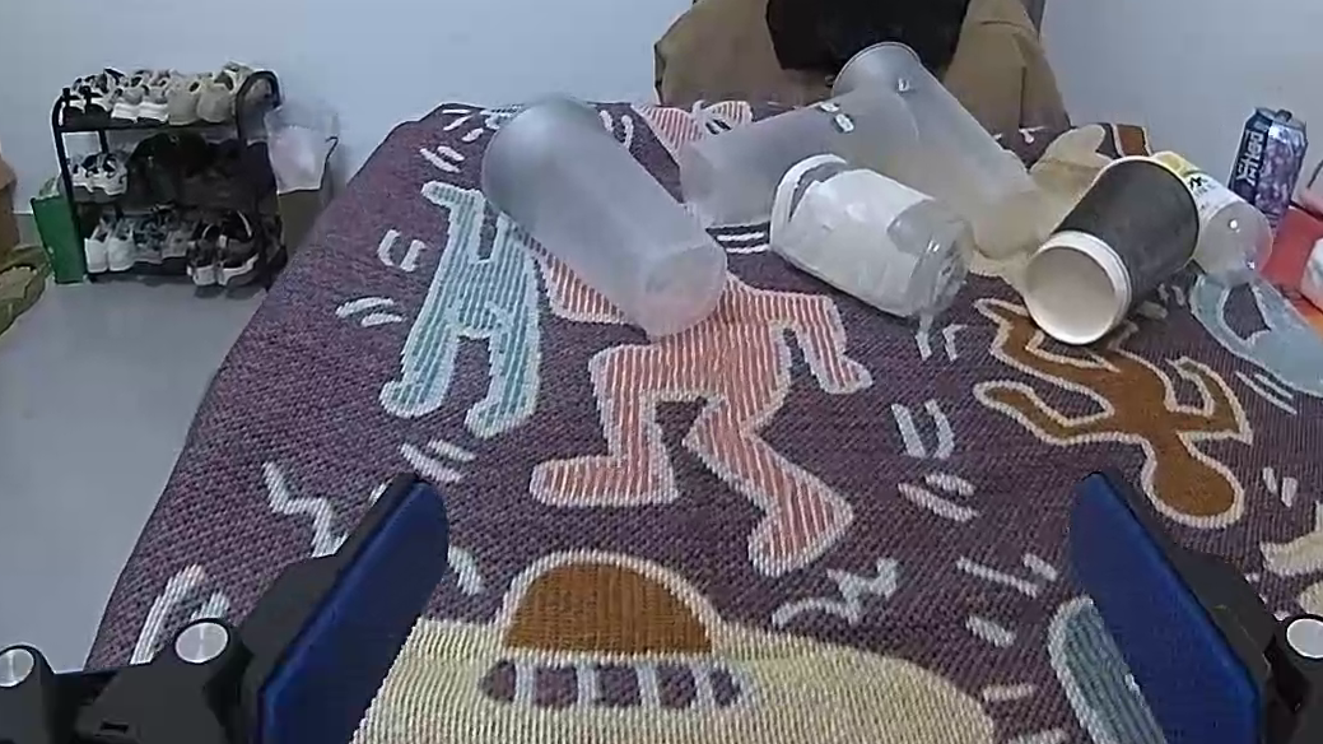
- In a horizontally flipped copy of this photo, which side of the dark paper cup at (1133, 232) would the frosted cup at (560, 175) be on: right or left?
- Right.
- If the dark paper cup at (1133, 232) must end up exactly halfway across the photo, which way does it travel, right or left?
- Left.
